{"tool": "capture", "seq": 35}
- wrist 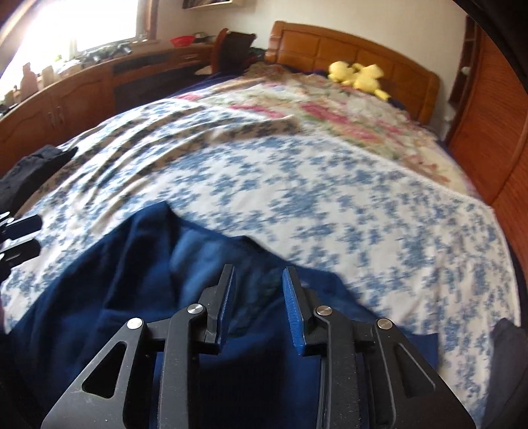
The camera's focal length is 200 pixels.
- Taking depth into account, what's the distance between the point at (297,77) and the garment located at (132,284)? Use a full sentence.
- The garment located at (132,284) lies at a distance from the point at (297,77) of about 55.5 inches.
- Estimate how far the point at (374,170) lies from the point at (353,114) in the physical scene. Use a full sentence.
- The straight-line distance between the point at (353,114) and the point at (374,170) is 23.1 inches.
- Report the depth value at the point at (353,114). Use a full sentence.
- The camera sees the point at (353,114) at a depth of 32.7 inches.
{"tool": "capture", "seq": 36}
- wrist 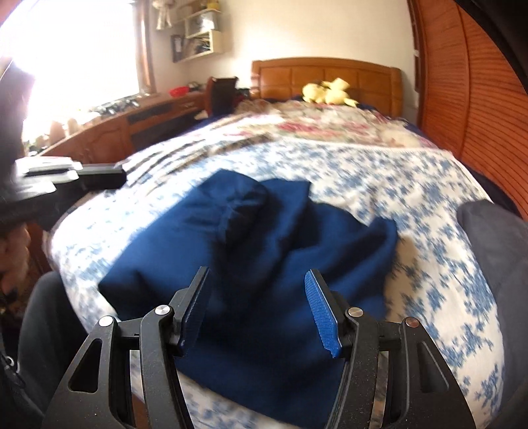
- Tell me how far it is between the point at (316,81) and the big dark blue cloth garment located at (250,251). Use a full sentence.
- The real-world distance between the point at (316,81) and the big dark blue cloth garment located at (250,251) is approximately 73.0 inches.
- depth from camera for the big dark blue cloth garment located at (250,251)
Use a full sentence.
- The depth of the big dark blue cloth garment located at (250,251) is 9.7 inches.
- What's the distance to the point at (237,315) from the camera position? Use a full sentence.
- The camera sees the point at (237,315) at a depth of 6.6 inches.
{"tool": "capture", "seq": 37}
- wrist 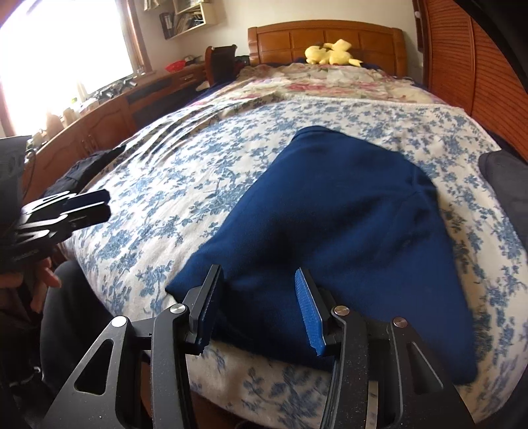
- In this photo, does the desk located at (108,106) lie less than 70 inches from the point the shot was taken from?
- Yes.
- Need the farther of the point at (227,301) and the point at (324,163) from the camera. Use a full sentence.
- As for the point at (227,301) and the point at (324,163), the farther away is the point at (324,163).
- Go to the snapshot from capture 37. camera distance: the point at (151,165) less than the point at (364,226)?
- No.
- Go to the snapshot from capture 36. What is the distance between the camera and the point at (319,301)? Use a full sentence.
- The distance between the lens and the point at (319,301) is 3.4 inches.
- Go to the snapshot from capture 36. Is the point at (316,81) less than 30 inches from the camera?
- No.
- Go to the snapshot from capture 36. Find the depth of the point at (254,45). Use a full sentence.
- Looking through the camera, the point at (254,45) is about 60.2 inches away.
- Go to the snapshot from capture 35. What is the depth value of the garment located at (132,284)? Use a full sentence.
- Along the camera's viewing axis, the garment located at (132,284) is 6.9 inches out.
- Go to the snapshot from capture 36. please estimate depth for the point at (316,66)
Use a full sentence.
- The image puts the point at (316,66) at a depth of 56.3 inches.
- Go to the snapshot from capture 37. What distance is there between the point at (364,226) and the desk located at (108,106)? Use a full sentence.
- As the crow flies, the point at (364,226) to the desk located at (108,106) is 58.7 inches.
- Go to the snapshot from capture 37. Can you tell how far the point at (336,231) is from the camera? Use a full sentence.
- As far as I can tell, the point at (336,231) is 5.4 inches from the camera.
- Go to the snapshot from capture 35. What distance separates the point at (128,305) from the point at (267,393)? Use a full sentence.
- The actual distance between the point at (128,305) and the point at (267,393) is close to 6.2 inches.
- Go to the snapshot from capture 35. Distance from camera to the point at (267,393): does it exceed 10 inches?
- No.
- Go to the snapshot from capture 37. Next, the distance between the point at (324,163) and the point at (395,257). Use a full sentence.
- From the point at (324,163) to the point at (395,257) it is 5.3 inches.
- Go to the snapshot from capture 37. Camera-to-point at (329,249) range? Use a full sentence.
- In camera coordinates, the point at (329,249) has a depth of 5.1 inches.
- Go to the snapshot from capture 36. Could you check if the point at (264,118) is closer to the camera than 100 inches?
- Yes.
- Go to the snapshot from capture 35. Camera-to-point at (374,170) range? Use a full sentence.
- The point at (374,170) sits 17.2 inches from the camera.
